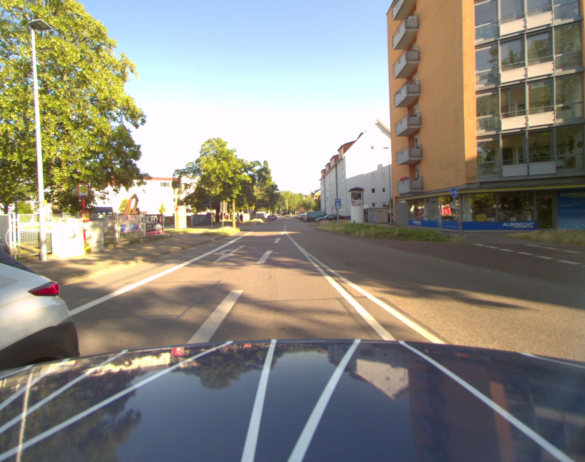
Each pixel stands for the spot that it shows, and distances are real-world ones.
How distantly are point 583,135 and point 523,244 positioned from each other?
757 centimetres

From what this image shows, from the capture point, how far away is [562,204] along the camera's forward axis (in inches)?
624

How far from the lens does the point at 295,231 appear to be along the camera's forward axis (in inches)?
932

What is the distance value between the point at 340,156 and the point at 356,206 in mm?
28755

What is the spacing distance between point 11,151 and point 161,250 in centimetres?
753

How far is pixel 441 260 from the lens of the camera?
9.22 metres

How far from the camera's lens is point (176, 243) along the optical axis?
15276mm

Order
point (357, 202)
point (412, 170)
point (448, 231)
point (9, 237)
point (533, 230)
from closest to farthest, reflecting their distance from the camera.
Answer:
point (9, 237)
point (533, 230)
point (448, 231)
point (412, 170)
point (357, 202)

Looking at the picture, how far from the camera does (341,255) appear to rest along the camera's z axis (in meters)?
10.4

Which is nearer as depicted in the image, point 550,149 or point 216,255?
point 216,255

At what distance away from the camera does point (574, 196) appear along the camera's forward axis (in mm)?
15654

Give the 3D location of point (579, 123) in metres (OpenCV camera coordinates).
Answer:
(15.23, -5.77, 14.19)

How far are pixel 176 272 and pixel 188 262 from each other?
169 cm

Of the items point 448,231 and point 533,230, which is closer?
point 533,230

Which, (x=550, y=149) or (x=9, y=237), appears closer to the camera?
(x=9, y=237)

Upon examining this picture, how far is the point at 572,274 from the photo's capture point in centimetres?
727

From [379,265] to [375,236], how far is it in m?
7.47

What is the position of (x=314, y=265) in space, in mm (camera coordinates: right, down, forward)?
(632, 1107, 8138)

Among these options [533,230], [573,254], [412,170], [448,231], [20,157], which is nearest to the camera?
[573,254]

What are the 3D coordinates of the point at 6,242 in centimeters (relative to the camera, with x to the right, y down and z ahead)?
(-953, 39, 752)

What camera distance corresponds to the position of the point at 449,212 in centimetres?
2437

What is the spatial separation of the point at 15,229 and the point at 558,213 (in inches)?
1042

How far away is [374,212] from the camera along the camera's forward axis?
1317 inches
